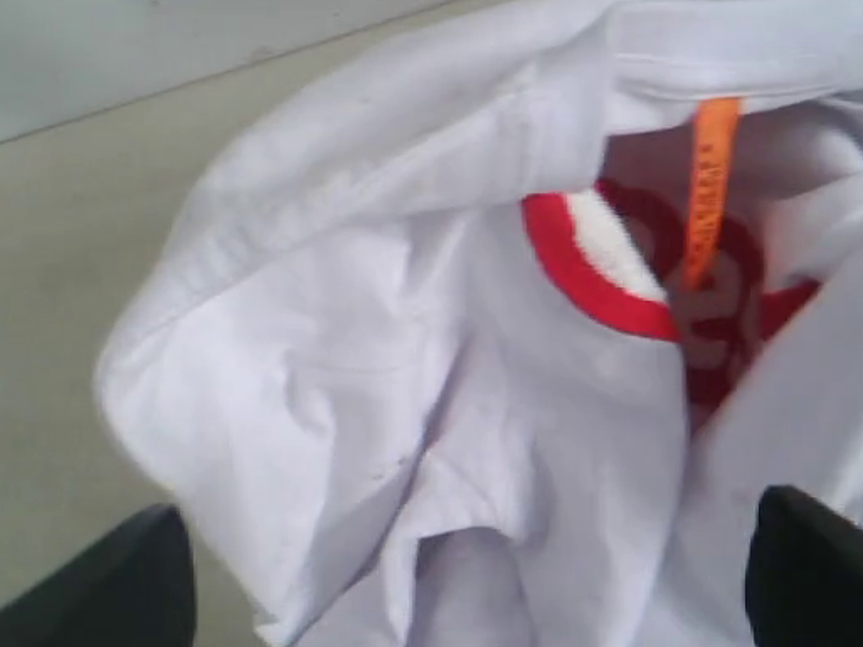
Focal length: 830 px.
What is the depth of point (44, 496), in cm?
47.9
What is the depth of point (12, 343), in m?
0.515
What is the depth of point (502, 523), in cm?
25.0
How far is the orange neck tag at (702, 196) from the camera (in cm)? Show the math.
Real size ≈ 5.5 cm
Endpoints: (686, 287), (721, 99)
Size in pixels = sqrt((721 - 686)^2 + (287 - 99)^2) = 191 px
Depth = focal length * real size / size in pixels = 830 * 5.5 / 191 = 23.9 cm
